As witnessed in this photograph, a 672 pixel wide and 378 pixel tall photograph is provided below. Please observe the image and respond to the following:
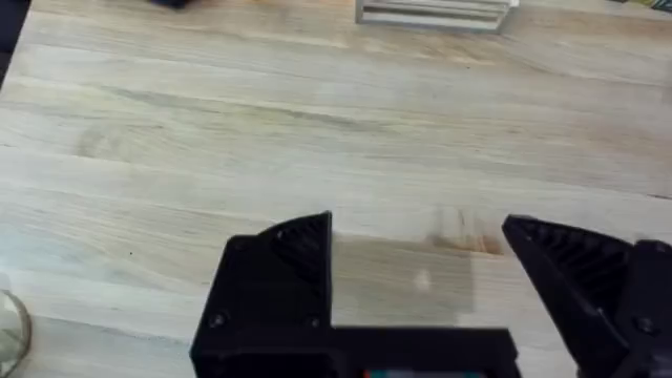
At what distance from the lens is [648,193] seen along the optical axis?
431 mm

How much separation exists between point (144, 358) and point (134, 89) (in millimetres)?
318

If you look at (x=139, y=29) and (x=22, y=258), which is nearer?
(x=22, y=258)

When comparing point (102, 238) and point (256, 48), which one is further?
point (256, 48)

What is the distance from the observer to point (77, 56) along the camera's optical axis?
49.3cm

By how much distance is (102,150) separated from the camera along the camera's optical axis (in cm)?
46.3

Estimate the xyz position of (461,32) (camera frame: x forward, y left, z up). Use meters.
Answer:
(0.484, -0.163, 0.204)

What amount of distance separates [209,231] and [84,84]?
25.5 centimetres

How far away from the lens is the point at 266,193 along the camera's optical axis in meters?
0.45

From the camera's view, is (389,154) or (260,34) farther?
(260,34)

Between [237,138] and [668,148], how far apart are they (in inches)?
19.82

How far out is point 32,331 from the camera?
418 mm

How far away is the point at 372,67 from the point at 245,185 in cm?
21.3

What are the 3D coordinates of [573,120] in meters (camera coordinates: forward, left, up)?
(0.454, -0.286, 0.086)

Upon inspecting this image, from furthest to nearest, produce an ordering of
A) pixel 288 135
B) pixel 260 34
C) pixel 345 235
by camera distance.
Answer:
pixel 260 34 > pixel 288 135 > pixel 345 235

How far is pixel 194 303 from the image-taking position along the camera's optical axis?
0.42m

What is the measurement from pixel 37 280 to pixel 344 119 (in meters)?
0.40

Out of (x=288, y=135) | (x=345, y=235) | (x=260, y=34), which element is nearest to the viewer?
(x=345, y=235)

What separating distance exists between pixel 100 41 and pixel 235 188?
0.27m

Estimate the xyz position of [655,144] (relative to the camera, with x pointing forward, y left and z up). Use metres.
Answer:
(0.444, -0.375, 0.056)

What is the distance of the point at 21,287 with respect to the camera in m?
0.43

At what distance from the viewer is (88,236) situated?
17.31 inches

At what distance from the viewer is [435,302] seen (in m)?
0.41
